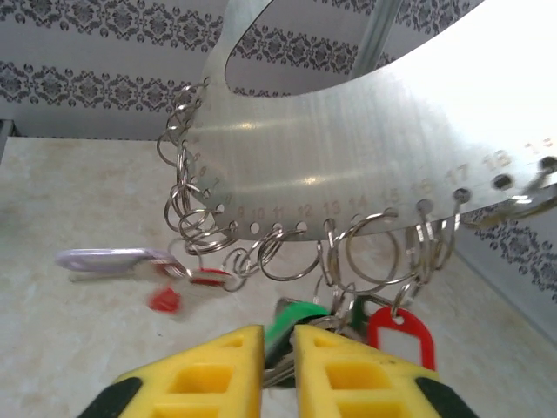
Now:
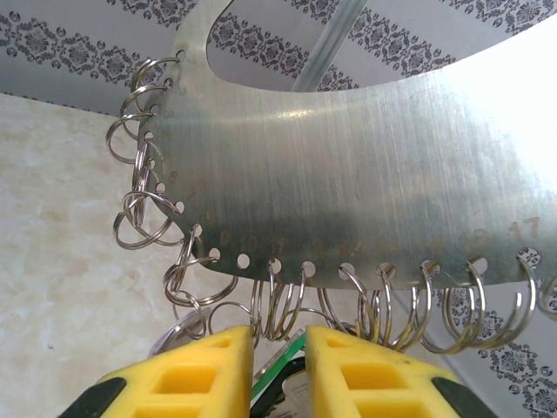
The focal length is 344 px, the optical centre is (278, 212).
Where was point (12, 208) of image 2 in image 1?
[120, 228]
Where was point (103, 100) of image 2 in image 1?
hidden
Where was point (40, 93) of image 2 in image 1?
[130, 134]
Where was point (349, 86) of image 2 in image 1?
hidden
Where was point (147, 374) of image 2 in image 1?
on the gripper
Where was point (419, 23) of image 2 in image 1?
out of view
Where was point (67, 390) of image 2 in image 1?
hidden
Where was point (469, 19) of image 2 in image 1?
out of view
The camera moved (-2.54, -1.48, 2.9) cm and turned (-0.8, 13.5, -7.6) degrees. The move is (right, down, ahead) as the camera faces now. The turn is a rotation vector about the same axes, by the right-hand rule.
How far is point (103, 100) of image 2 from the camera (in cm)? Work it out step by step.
Match in image 1: hidden, so can't triangulate
Estimated depth ~ 65.9 cm
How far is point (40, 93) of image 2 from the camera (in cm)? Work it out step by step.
Match in image 1: (130, 134)
Lens distortion: small
Without the rotation = (130, 134) rotated by (0.8, -13.5, 7.6) degrees = (35, 90)
Disparity in x = 35 - 40 = -5 px, too small to triangulate
Estimated depth ~ 60.0 cm
